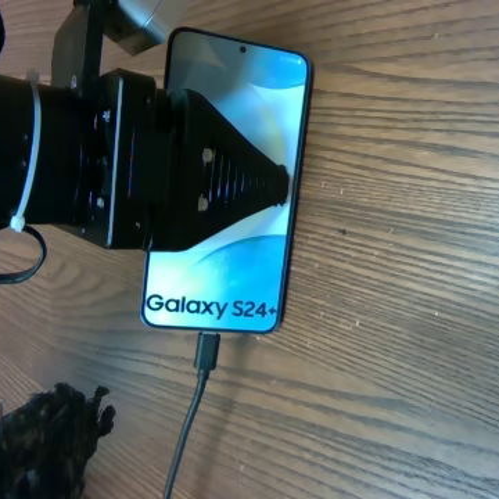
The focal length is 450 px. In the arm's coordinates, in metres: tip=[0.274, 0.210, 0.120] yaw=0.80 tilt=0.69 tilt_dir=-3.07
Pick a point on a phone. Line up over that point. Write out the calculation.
Phone: pixel (214, 283)
Spot straight below the gripper: (467, 327)
Error right in the picture ≈ -0.131 m
Error up in the picture ≈ 0.016 m
Picture right, in the arm's axes = (cos(yaw), sin(yaw)) = (cos(0.80), sin(0.80)) = (0.697, 0.717)
Picture up, in the arm's axes = (-sin(yaw), cos(yaw)) = (-0.717, 0.697)
Move = error right × picture right + error up × picture up = -0.131 × (0.697, 0.717) + 0.016 × (-0.717, 0.697) = (-0.103, -0.083) m
New position = tip + move = (0.274, 0.210) + (-0.103, -0.083) = (0.171, 0.127) m
Length of the move = √((-0.103)² + (-0.083)²) = 0.132 m
Already lined up (within 0.02 m)? 0.132 ≥ 0.02, so no
